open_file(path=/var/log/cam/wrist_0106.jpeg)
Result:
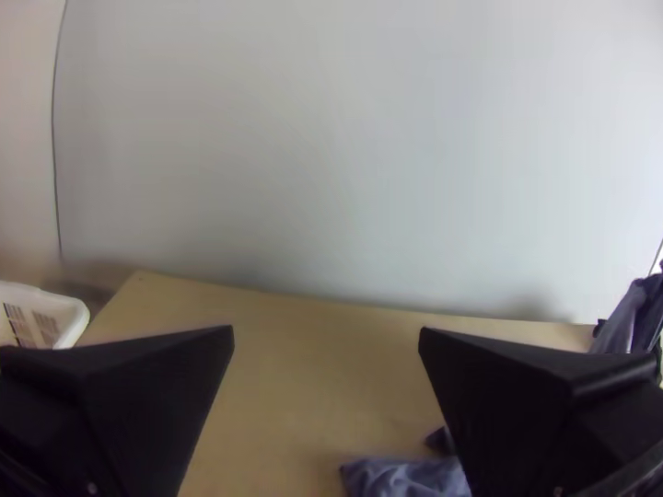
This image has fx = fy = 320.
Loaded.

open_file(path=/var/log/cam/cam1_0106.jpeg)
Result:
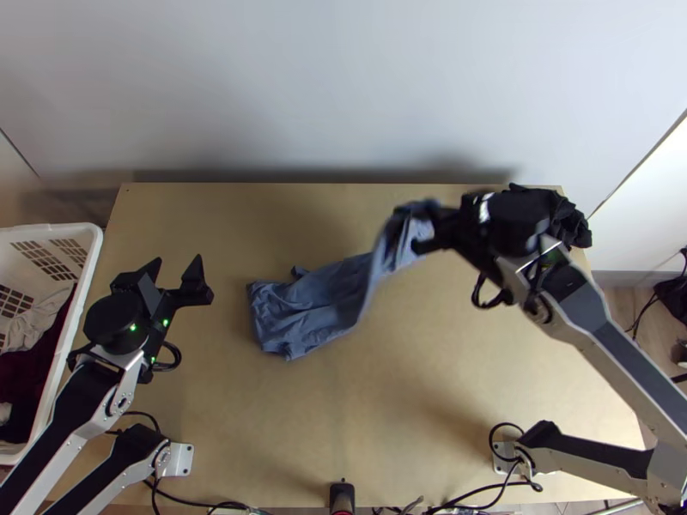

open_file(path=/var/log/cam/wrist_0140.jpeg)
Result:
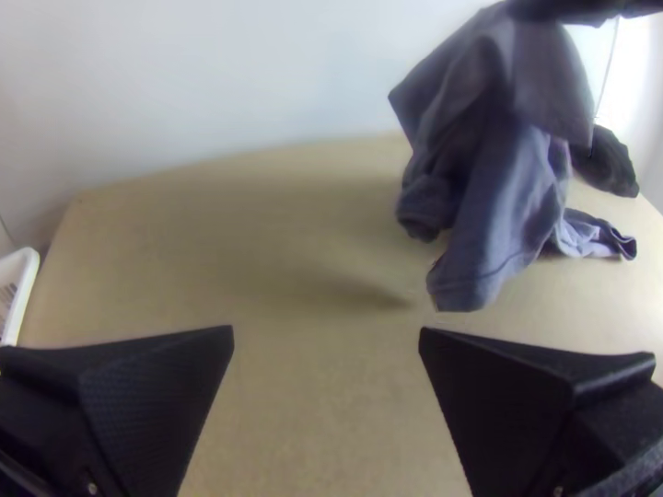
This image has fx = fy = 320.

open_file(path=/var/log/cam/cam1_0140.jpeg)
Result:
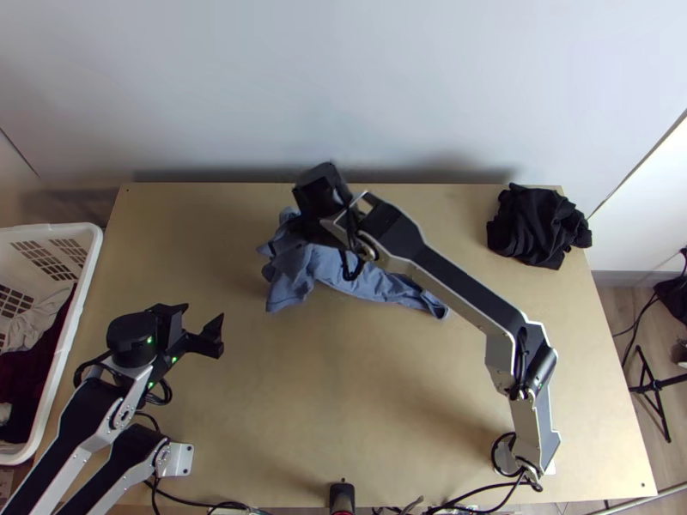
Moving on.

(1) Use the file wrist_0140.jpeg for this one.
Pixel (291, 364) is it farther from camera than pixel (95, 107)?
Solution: No
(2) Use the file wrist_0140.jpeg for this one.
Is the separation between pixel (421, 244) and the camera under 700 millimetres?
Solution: Yes
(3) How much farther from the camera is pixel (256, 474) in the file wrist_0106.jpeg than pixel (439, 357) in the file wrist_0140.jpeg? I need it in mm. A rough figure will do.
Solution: 158
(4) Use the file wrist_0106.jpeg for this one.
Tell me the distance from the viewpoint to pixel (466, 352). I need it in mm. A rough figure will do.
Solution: 78
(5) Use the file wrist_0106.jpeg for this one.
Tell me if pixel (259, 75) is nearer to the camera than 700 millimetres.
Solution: Yes
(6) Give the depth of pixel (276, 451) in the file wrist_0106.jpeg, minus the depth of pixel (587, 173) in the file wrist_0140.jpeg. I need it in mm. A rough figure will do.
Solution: -213
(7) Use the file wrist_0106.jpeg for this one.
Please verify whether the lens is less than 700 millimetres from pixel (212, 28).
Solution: Yes
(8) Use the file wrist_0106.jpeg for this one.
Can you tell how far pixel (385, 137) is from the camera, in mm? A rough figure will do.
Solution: 549
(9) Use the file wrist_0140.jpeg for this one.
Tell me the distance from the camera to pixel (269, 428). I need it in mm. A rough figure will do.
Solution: 204
